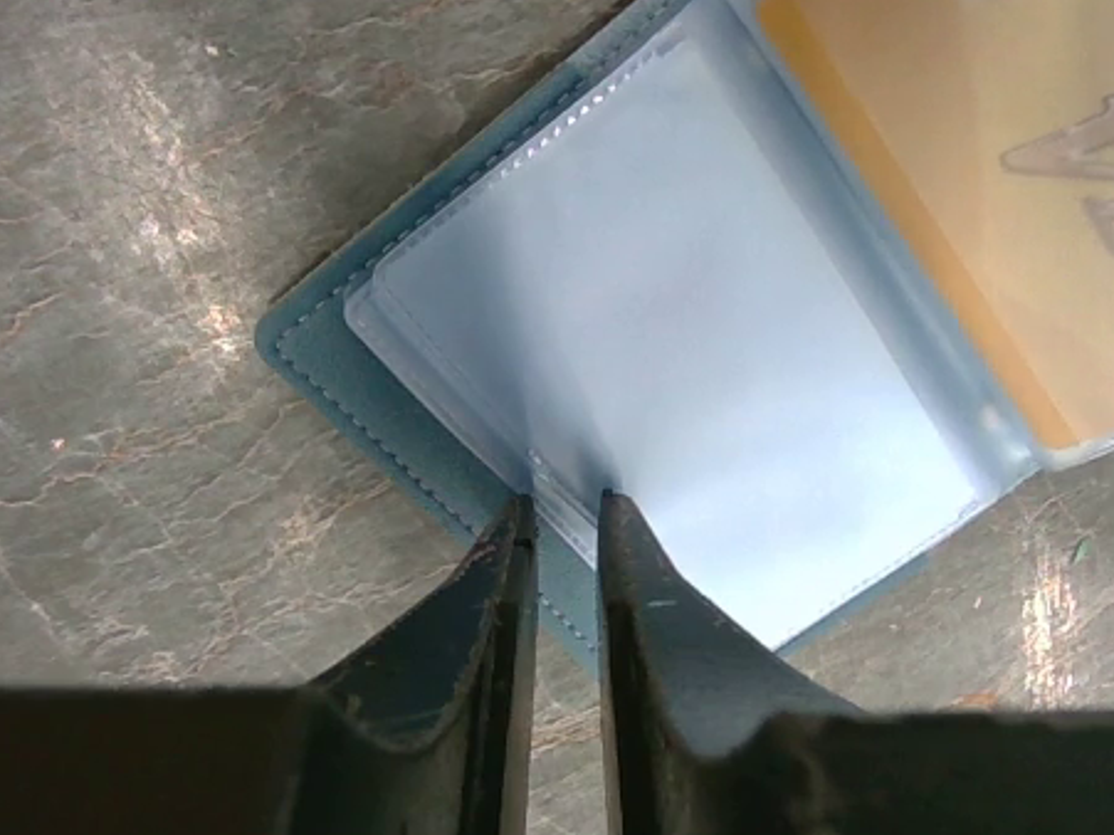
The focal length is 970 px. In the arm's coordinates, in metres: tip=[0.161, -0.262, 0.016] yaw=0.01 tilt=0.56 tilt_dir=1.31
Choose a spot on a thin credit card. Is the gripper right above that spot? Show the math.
Thin credit card: at (1075, 53)
Where the gripper would land: (563, 523)
Gap right in the picture ≈ 0.071 m
Gap up in the picture ≈ 0.069 m
Picture right, in the arm's axes = (cos(yaw), sin(yaw)) = (cos(0.01), sin(0.01)) = (1.000, 0.010)
Picture up, in the arm's axes = (-sin(yaw), cos(yaw)) = (-0.010, 1.000)
Move = gap right × picture right + gap up × picture up = 0.071 × (1.000, 0.010) + 0.069 × (-0.010, 1.000) = (0.070, 0.070) m
Target = tip + move = (0.161, -0.262) + (0.070, 0.070) = (0.231, -0.192) m
Length of the move = √(0.070² + 0.070²) = 0.099 m
Lined up (within 0.02 m)? 0.099 ≥ 0.02, so no
